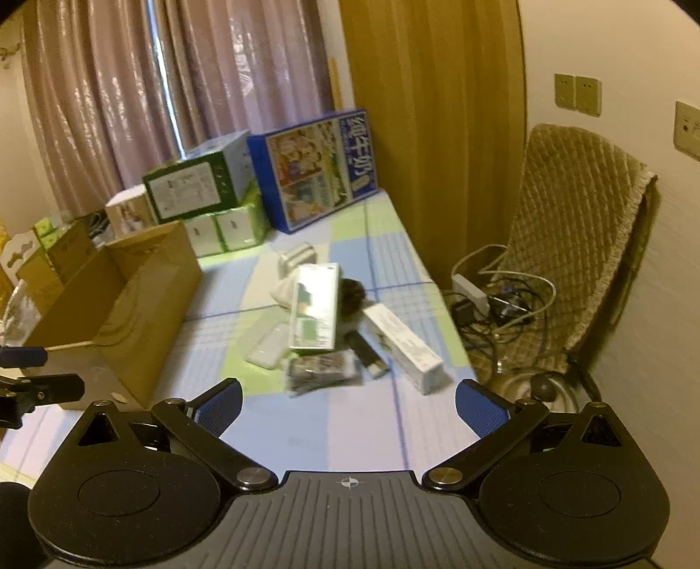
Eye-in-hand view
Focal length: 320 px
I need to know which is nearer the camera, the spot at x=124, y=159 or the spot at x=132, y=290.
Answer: the spot at x=132, y=290
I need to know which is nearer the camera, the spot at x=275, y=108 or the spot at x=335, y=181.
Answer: the spot at x=335, y=181
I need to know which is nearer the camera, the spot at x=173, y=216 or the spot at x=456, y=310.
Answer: the spot at x=173, y=216
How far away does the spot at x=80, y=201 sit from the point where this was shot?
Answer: around 1482 millimeters
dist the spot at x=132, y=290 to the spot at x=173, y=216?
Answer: around 313 millimeters
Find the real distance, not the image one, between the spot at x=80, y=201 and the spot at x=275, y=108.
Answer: around 1379 millimeters
